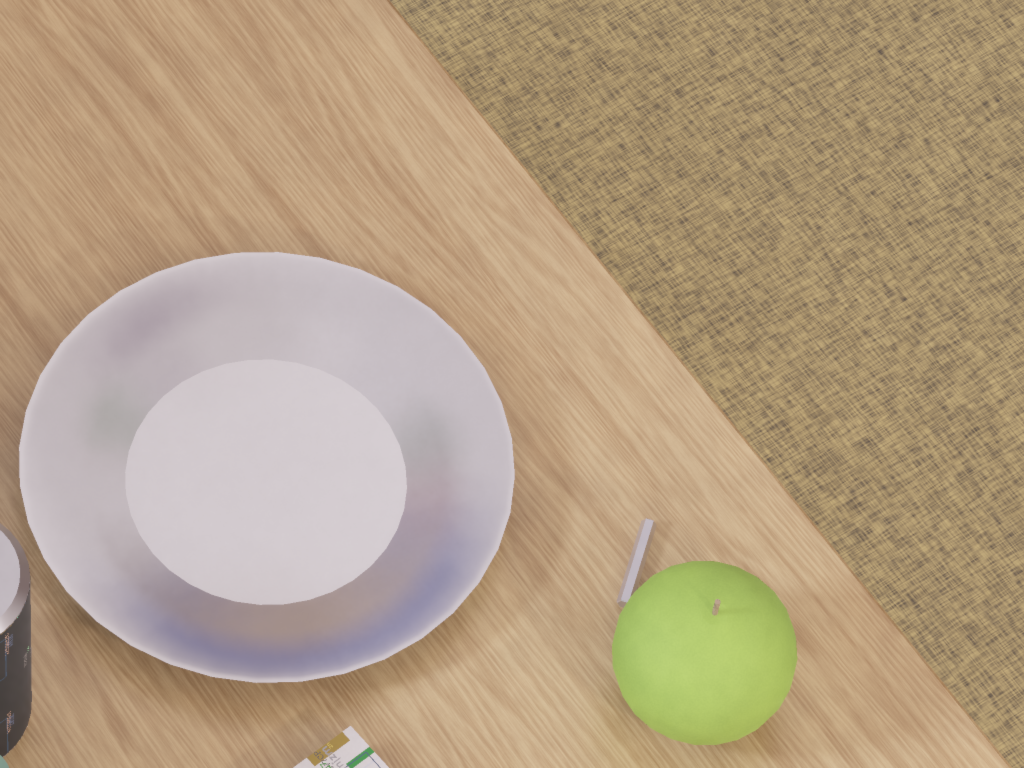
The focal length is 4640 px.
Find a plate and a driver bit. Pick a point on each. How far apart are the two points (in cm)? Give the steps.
Plate: at (266, 467), depth ≈ 205.9 cm
Driver bit: at (636, 561), depth ≈ 204.8 cm
Offset across the image ≈ 16.9 cm
Depth offset = 205.9 − 204.8 = 1.1 cm
Straight-line distance = √(offset across the image² + depth offset²) = √(16.9² + 1.1²) = 16.9 cm
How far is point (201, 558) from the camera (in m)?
2.03
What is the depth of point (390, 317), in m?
2.09
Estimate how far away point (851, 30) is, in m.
2.98
